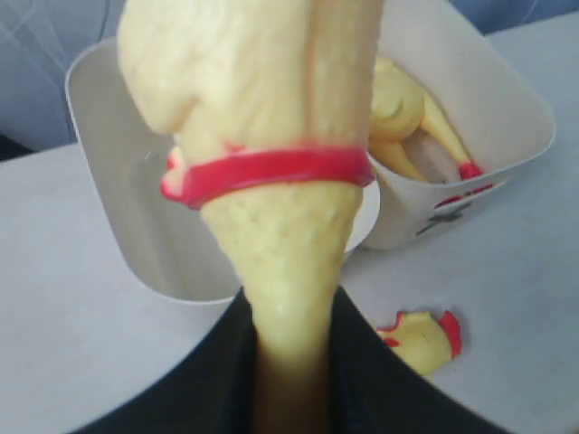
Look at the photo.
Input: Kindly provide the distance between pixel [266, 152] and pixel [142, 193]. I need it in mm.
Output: About 386 mm
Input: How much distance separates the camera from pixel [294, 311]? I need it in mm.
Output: About 86 mm
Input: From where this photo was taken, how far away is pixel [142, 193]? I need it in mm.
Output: About 441 mm
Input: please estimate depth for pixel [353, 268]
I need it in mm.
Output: About 437 mm
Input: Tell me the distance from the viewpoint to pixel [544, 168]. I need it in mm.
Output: About 520 mm
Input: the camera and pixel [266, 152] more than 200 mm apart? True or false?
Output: False
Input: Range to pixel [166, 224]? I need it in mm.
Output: About 432 mm
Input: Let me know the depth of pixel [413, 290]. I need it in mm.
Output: About 433 mm
